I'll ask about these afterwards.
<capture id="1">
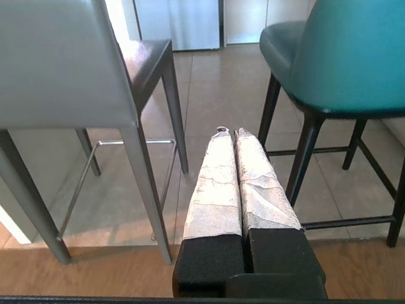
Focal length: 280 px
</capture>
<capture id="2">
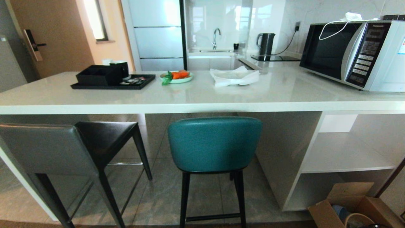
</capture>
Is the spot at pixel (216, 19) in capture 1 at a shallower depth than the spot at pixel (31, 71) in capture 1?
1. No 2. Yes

1

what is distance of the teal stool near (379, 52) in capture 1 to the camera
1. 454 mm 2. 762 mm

1

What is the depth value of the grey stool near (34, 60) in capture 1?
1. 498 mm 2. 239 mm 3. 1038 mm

1

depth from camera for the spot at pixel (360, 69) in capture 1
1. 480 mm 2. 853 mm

1

